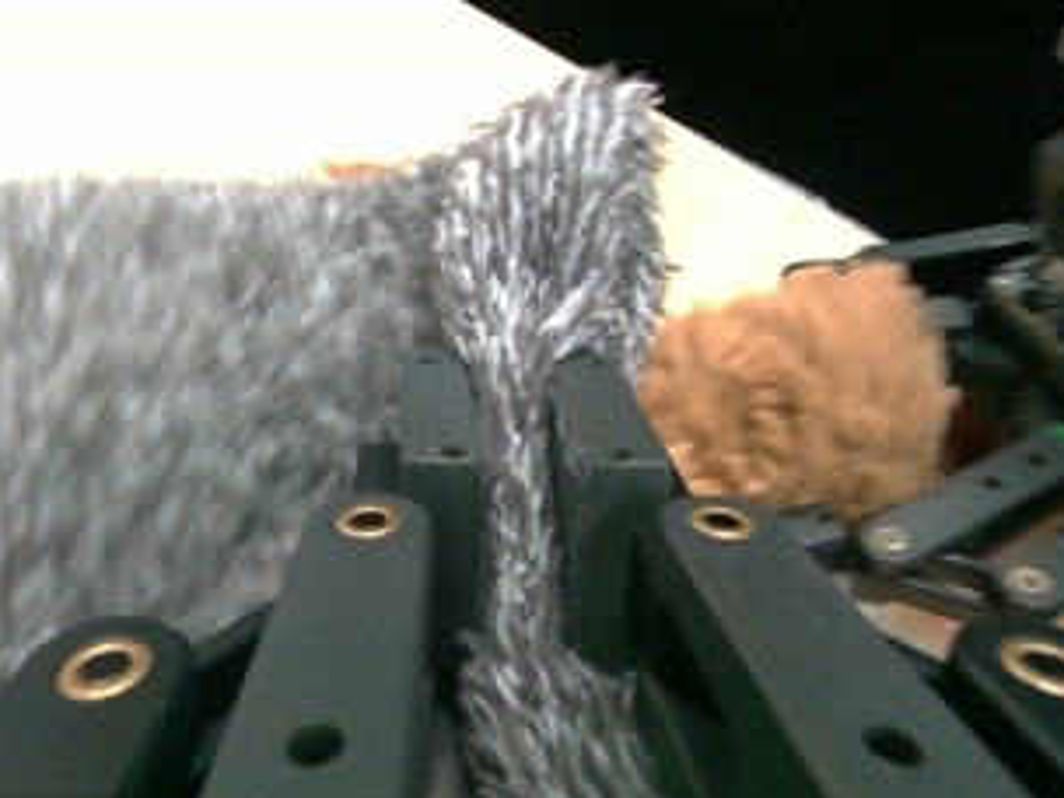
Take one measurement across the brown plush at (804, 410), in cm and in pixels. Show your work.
True span ≈ 5.2 cm
Opposite edges: (763, 295), (843, 519)
Span in pixels = √((843 − 763)² + (519 − 295)²) = 238 px
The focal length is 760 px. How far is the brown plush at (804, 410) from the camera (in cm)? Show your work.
Distance = focal length × true span ÷ span in pixels = 760 × 5.2 ÷ 238 = 16.6 cm
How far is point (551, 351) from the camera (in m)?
0.108
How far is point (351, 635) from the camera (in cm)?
6.1
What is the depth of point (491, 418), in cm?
9.9
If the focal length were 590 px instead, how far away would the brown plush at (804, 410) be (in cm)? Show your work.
Distance = focal length × true span ÷ span in pixels = 590 × 5.2 ÷ 238 = 12.9 cm
